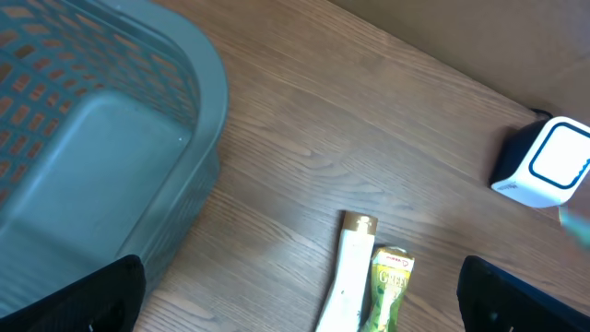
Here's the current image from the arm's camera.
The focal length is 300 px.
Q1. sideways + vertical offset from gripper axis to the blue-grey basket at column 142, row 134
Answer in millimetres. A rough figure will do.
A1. 232mm to the left, 80mm down

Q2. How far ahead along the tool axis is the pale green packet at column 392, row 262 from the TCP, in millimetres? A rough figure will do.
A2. 247mm

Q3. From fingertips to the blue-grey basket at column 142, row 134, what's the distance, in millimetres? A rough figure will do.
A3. 430mm

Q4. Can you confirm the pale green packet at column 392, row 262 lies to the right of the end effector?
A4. yes

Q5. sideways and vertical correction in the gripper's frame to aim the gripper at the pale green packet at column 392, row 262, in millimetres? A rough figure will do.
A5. 134mm to the right, 232mm down

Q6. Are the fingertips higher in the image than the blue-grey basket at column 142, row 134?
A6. no

